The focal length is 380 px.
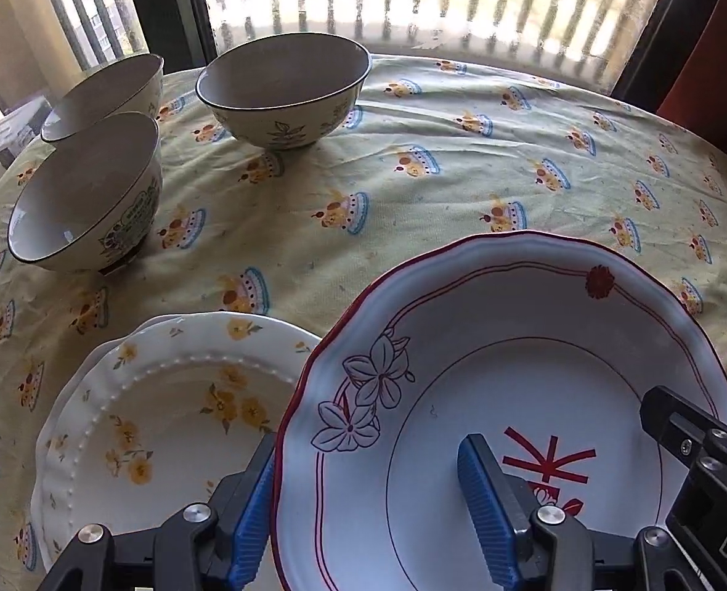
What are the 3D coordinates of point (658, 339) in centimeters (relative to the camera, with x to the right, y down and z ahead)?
(11.9, 1.4, 11.8)

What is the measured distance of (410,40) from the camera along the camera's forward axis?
5.617 ft

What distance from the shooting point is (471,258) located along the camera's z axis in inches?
5.04

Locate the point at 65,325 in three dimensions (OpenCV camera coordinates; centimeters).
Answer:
(-21.6, 1.4, 21.2)

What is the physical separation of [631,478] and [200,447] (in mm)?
195

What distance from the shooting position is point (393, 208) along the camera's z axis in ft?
0.850

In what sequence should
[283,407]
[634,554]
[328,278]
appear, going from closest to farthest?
[634,554], [283,407], [328,278]

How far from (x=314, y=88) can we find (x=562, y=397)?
28.0 centimetres

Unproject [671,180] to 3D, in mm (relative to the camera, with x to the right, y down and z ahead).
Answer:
(348, -146, 313)

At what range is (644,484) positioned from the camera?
0.106m

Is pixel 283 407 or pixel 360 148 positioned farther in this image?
pixel 360 148

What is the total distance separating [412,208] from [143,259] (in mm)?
194

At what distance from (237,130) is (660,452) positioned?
0.298 metres

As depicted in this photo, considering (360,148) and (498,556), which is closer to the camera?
(498,556)

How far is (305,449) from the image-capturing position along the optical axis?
0.099 m

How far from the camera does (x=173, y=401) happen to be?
0.164 m

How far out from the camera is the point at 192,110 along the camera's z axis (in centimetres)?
31.6

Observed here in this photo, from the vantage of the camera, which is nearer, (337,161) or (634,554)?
(634,554)

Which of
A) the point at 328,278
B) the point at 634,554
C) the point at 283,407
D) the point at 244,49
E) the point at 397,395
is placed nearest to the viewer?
the point at 634,554

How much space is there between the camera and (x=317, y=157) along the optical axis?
28.3 cm

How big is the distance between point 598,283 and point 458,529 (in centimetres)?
10.5

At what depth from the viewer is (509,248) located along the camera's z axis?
130mm

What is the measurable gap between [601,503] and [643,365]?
2.30 inches
